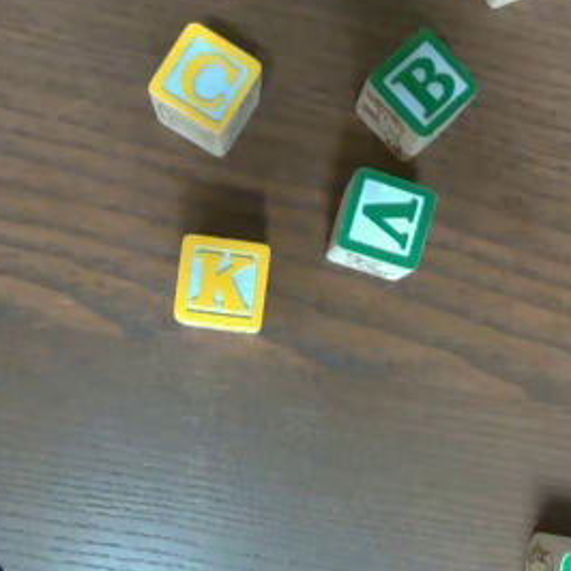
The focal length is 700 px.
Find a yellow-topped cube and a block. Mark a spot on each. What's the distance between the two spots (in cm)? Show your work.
Yellow-topped cube: at (222, 269), depth: about 24.0 cm
Block: at (209, 80), depth: about 24.1 cm
Offset across the image: about 6.6 cm
Depth offset = 24.1 - 24.0 = 0.1 cm
Straight-line distance = sqrt(offset across the image^2 + depth offset^2) = sqrt(6.6^2 + 0.1^2) = 6.6 cm
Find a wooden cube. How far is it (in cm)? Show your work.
Position in the image: (417, 95)
Edge pixels: (376, 133), (453, 56)
Size in pixels = sqrt((453 - 376)^2 + (133 - 56)^2) = 109 px
Physical size: about 3.9 cm
Distance = focal length * physical size / size in pixels = 700 * 3.9 / 109 = 25.0 cm
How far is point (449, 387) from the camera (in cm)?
27.9
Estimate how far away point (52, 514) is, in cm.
26.2
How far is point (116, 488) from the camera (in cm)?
26.5
